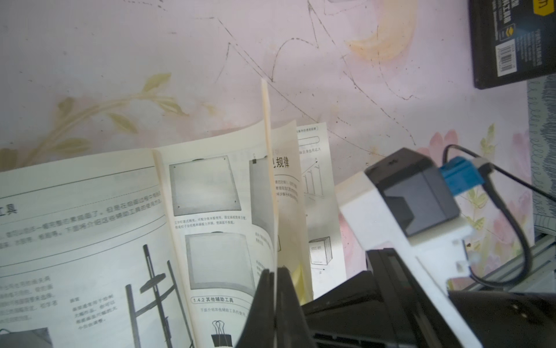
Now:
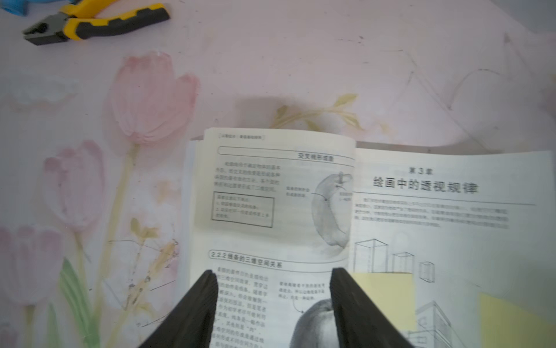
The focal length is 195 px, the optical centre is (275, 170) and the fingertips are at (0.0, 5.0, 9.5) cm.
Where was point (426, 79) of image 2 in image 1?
[244, 50]
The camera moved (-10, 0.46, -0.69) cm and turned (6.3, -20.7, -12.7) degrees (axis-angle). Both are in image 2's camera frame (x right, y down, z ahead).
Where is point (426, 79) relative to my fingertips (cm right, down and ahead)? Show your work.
Same point in image 1: (244, 50)
Lens distortion: small
With the camera's turn undone = (244, 50) rotated by (-6.3, 20.7, 12.7) degrees = (339, 79)
Shift in x = 339 − 426 = -87 px
Pixels from centre = 339 − 275 = 64 px
Depth = (focal length × move right − pixels from centre × move ahead) / shift = (195 × (-10) − 64 × (-0.69)) / (-87) = (-1950 − (-44.16)) / (-87) = -1905.84 / (-87) = 21.9 cm
Right of the camera ≈ 17.0 cm
Down from the camera ≈ -9.6 cm
From the fingertips = (right, down, depth) − fingertips = (17.0, -9.6, 21.9) − (0.0, 5.0, 9.5) = (17.0, -14.6, 12.4) cm
Between the fingers? no
